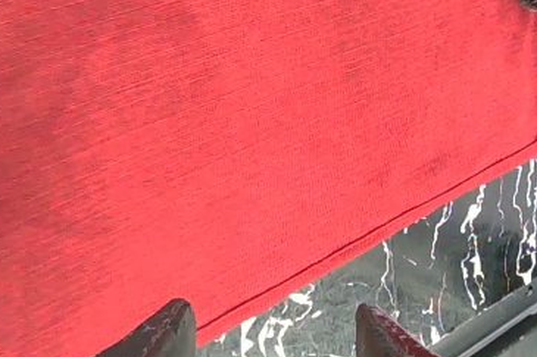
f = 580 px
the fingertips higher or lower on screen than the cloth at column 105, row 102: lower
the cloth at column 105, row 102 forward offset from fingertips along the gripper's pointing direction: 4.0 in
